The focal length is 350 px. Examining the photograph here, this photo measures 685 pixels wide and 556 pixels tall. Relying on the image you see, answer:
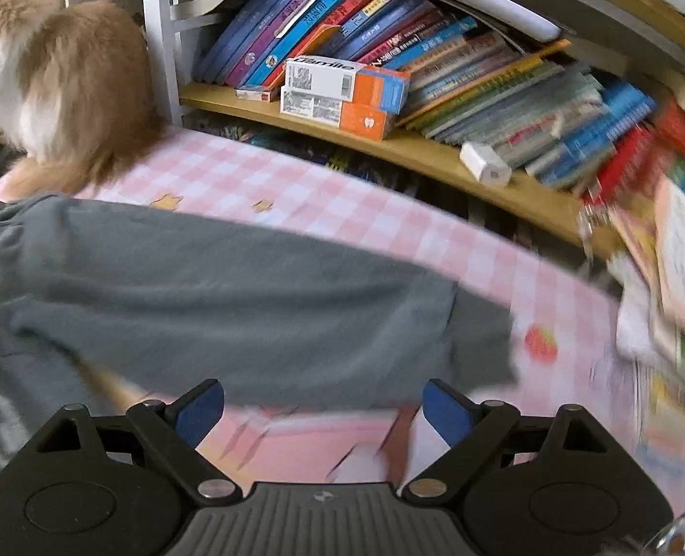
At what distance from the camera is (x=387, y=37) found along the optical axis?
37.1 centimetres

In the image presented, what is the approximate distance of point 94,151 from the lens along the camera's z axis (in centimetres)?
37.1

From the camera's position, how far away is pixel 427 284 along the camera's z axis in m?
0.292

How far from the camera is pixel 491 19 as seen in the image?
300mm

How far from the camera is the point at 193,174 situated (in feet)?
1.306

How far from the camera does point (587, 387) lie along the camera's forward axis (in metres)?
0.260

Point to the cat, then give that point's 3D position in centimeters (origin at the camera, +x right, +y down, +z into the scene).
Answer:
(55, 75), at (-35.2, -26.5, 28.5)

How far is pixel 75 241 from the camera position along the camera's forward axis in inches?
11.24

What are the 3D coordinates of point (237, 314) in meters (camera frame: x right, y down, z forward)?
(-0.077, 0.027, 0.255)

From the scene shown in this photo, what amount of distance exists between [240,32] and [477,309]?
19.76 inches

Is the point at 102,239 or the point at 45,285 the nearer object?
the point at 45,285

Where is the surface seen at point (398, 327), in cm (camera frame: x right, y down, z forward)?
(4.2, 3.6, 26.2)

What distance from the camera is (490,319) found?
26.7cm

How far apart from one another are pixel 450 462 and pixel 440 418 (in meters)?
0.048

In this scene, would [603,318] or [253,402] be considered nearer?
[253,402]

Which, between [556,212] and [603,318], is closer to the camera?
[603,318]

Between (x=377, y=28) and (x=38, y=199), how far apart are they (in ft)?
1.516

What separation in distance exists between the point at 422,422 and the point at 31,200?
1.574 feet
